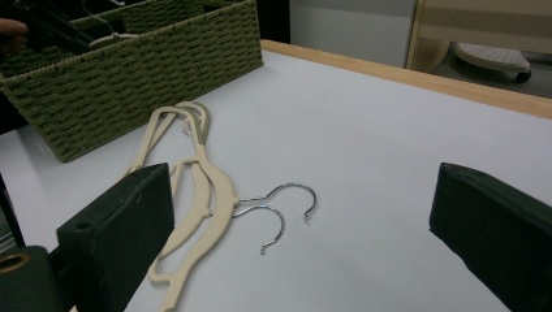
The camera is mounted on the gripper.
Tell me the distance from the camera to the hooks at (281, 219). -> The camera is 268 millimetres from the hooks at (281, 219).
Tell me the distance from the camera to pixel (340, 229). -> The camera is 253 millimetres from pixel (340, 229).
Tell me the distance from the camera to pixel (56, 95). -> The camera is 342 millimetres from pixel (56, 95).
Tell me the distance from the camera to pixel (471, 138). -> The camera is 325 millimetres from pixel (471, 138).
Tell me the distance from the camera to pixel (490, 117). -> The camera is 350 millimetres from pixel (490, 117).
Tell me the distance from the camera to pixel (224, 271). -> The camera is 235 millimetres from pixel (224, 271).
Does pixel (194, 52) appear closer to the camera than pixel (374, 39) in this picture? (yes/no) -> Yes
